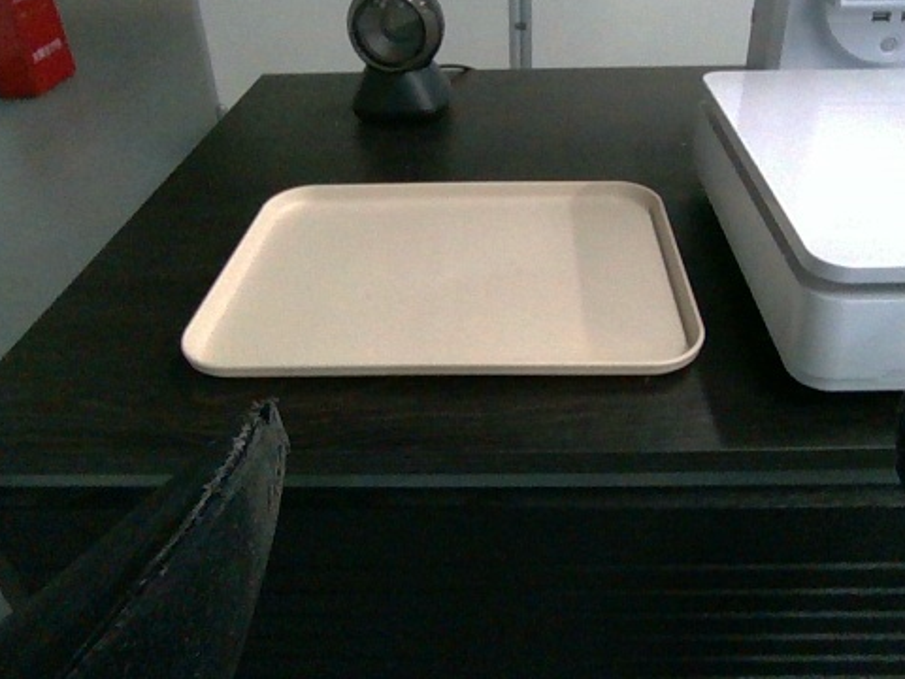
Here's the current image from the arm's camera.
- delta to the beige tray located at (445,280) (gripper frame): Left by 5.6 centimetres; down by 20.6 centimetres; forward by 34.5 centimetres.
